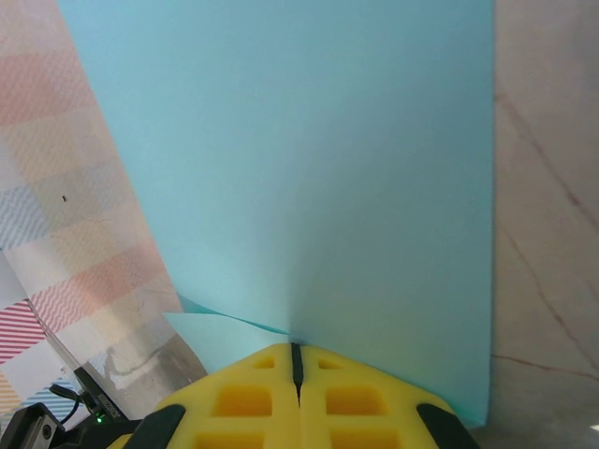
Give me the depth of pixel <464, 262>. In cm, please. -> ~5.3 centimetres.
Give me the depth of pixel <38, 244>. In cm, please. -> ~28.8 centimetres.
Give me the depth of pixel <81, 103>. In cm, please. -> ~11.8 centimetres.
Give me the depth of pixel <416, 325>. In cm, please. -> ~6.3 centimetres.
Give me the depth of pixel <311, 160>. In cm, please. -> ~6.3 centimetres.
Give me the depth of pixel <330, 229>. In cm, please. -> ~6.7 centimetres.
